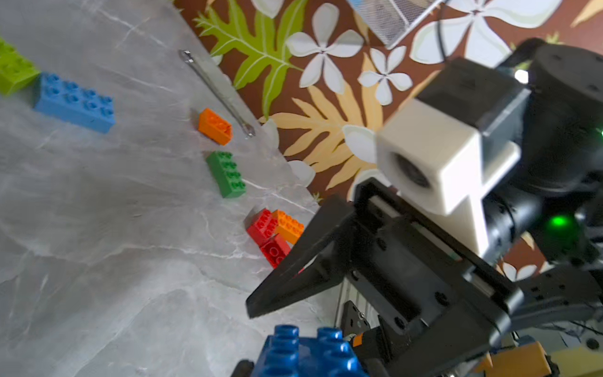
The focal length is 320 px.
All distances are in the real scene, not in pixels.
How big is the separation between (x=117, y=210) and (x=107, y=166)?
48 mm

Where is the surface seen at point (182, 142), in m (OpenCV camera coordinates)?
(-0.164, -0.059, 0.445)

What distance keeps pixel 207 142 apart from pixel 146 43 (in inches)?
6.58

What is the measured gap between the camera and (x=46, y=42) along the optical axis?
13.74 inches

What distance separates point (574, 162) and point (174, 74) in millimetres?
510

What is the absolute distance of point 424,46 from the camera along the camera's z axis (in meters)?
0.58

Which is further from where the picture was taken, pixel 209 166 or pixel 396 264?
pixel 209 166

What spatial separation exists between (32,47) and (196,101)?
21.4cm

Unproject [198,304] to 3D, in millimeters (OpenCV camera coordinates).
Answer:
(-109, 115, 334)

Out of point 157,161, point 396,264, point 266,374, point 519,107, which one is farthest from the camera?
point 157,161

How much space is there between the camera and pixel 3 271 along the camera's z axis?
0.23 meters

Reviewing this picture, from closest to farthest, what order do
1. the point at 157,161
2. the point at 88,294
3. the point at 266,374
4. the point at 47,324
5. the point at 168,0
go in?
the point at 266,374 → the point at 47,324 → the point at 88,294 → the point at 157,161 → the point at 168,0

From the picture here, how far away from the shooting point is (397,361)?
0.14 m

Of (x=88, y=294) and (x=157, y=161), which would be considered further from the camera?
(x=157, y=161)

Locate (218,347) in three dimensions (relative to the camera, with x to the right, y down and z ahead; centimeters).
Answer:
(-8.6, 15.5, 32.7)

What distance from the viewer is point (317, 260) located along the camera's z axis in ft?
0.69

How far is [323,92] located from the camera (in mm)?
660

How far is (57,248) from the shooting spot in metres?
0.26

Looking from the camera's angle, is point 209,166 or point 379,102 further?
point 379,102

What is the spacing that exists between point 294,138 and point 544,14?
0.48 m

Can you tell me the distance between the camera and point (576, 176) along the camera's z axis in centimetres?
16.9

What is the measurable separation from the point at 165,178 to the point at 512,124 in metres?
0.36

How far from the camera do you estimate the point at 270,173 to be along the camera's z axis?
1.946 feet
